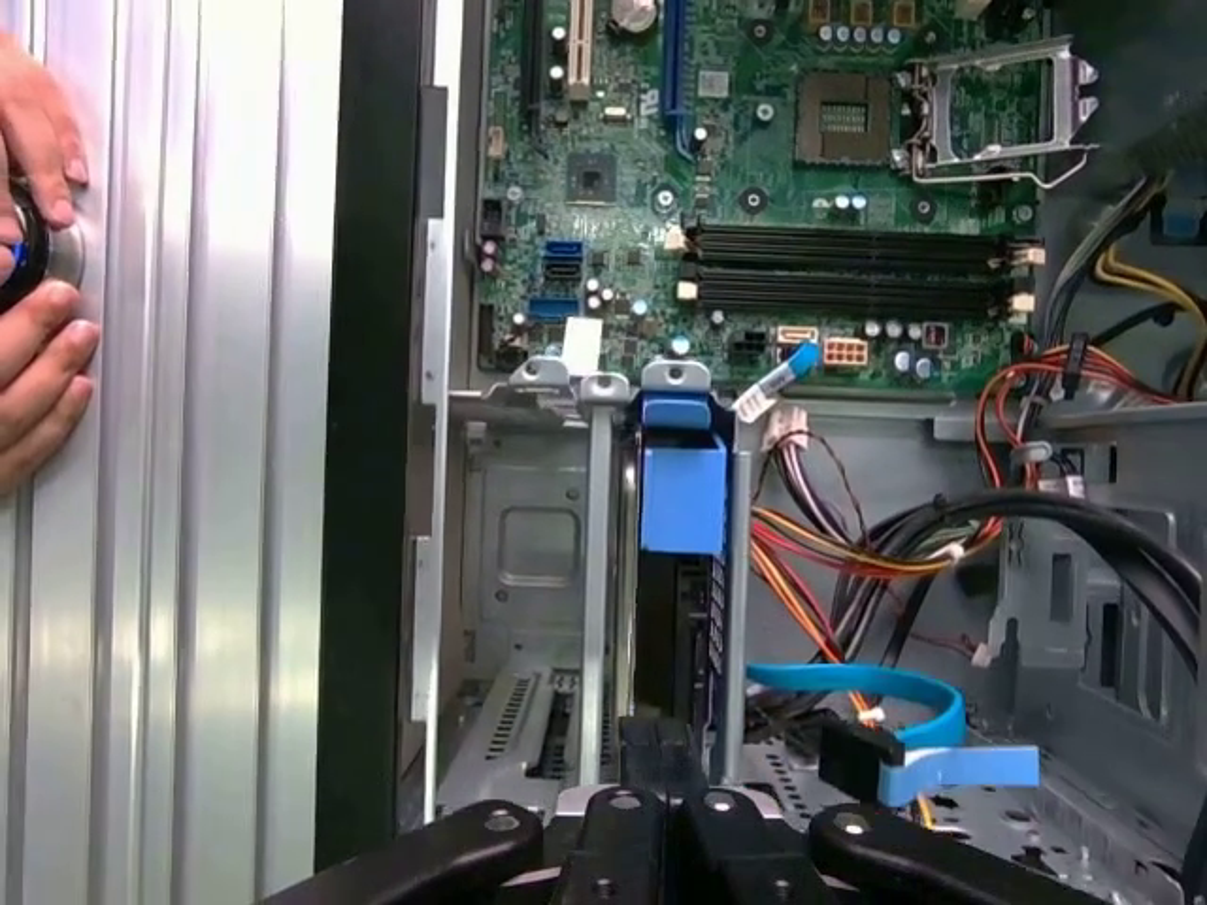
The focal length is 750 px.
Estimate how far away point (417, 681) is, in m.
0.18
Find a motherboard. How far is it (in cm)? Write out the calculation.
Pixel: (702, 183)
Opposite edges: (481, 187), (1035, 199)
Size in the image = √((1035 - 481)² + (199 - 187)²) = 554 px
Real size ≈ 24.6 cm
Distance = focal length · real size / size in the image = 750 · 24.6 / 554 = 33.3 cm
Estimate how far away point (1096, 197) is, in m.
0.34
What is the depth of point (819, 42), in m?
0.33
